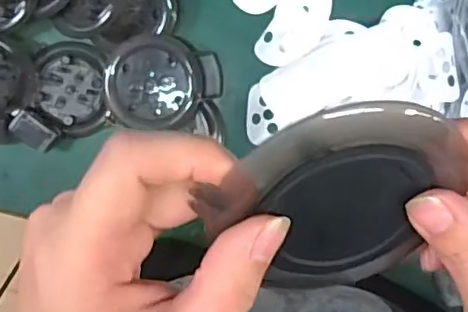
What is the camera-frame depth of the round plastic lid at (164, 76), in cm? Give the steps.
Edge pixels: (104, 81), (222, 81)
Real span parallel to the image plane ≈ 10.9 cm
Span in the image = 222 - 104 = 118 px
Focal length ≈ 580 px
Depth = focal length * real span / span in the image = 580 * 10.9 / 118 = 53.6 cm
